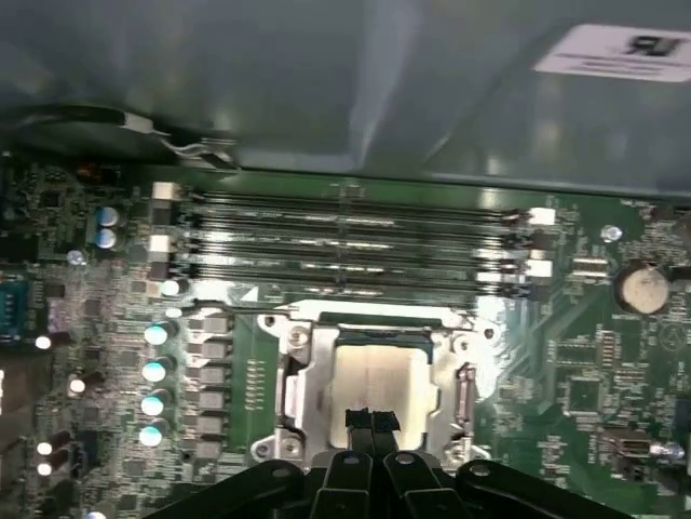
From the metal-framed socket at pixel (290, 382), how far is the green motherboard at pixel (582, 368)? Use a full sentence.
The 3D distance between the metal-framed socket at pixel (290, 382) and the green motherboard at pixel (582, 368) comes to 5.1 in.
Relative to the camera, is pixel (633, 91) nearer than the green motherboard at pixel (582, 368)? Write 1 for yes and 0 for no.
1
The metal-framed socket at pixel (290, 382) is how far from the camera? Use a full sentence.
From the viewpoint of this photo, the metal-framed socket at pixel (290, 382) is 6.8 in away.
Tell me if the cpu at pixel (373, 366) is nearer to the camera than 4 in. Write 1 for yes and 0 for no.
0
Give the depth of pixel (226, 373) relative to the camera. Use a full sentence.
The z-distance from the camera to pixel (226, 373) is 7.1 in.
